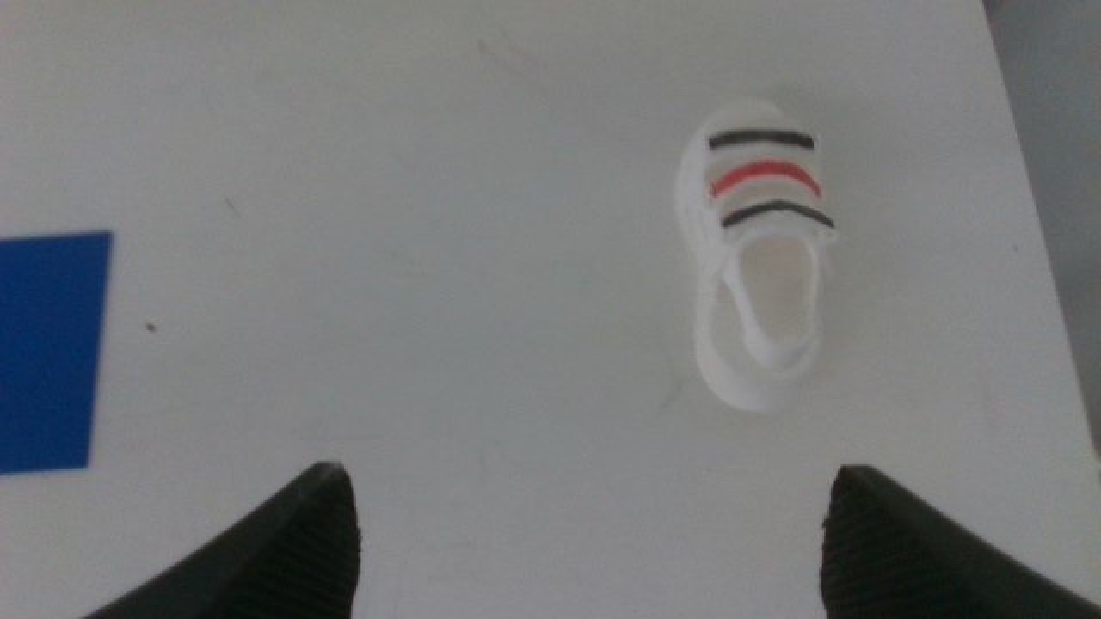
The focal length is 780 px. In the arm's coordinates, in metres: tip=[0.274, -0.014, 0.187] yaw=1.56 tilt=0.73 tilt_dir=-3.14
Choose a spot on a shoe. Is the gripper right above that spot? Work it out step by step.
Shoe: pixel (759, 258)
Where the gripper would land: (573, 581)
Offset right in the image ≈ 0.065 m
Offset up in the image ≈ 0.104 m
Image right, in the arm's axes = (cos(yaw), sin(yaw)) = (cos(1.56), sin(1.56)) = (0.011, 1.000)
Image up, in the arm's axes = (-sin(yaw), cos(yaw)) = (-1.000, 0.011)
Move = offset right × image right + offset up × image up = 0.065 × (0.011, 1.000) + 0.104 × (-1.000, 0.011) = (-0.103, 0.066) m
Target = tip + move = (0.274, -0.014) + (-0.103, 0.066) = (0.171, 0.052) m
Length of the move = √((-0.103)² + 0.066²) = 0.122 m
Lined up (within 0.02 m)? 0.122 ≥ 0.02, so no
